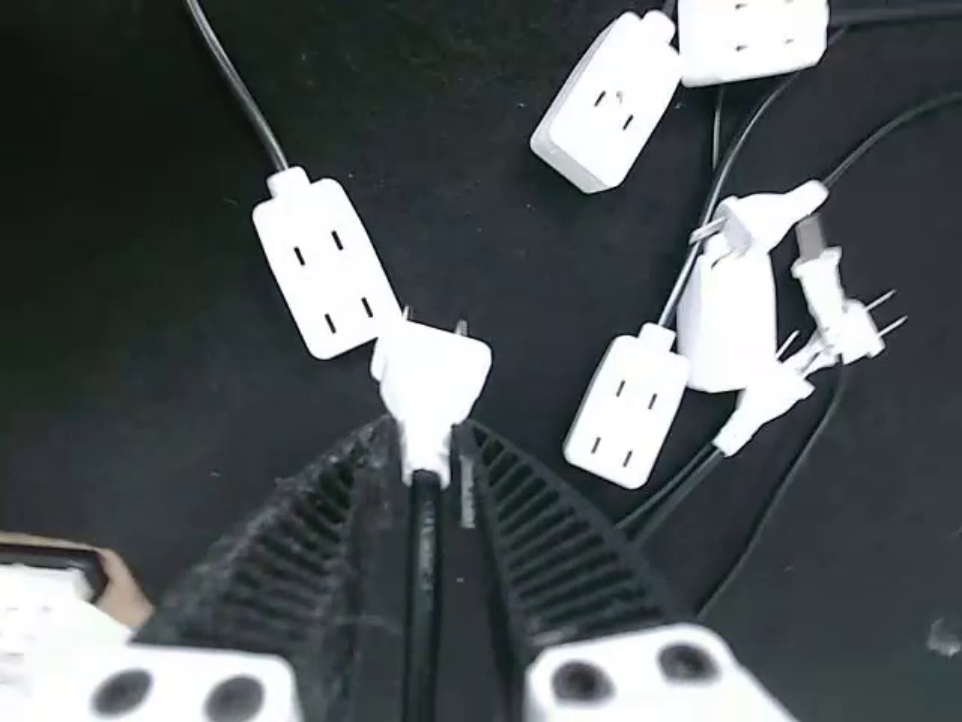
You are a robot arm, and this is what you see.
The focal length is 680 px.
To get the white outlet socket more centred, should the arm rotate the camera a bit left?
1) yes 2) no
1

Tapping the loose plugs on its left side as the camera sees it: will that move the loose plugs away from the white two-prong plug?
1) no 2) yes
2

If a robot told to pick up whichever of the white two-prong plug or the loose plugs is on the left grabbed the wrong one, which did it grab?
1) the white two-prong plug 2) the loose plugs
2

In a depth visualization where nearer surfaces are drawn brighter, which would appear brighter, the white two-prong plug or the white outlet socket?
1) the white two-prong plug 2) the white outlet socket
1

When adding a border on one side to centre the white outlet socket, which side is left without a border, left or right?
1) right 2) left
1

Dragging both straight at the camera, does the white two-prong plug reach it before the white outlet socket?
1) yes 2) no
1

